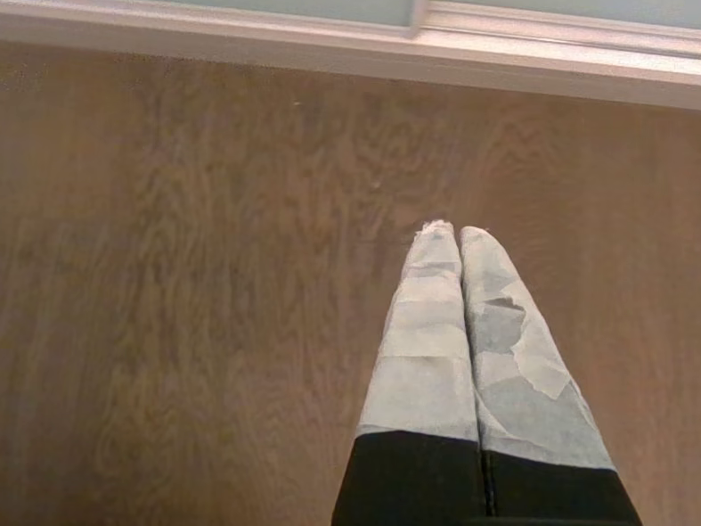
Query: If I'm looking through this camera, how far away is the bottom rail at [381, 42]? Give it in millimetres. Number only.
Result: 707
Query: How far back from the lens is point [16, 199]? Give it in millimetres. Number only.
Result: 728
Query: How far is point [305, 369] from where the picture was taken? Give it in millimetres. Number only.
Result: 691
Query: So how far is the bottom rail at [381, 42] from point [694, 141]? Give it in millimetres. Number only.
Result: 463
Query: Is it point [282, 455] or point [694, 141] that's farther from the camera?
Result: point [694, 141]
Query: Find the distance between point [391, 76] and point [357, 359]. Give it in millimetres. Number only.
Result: 374
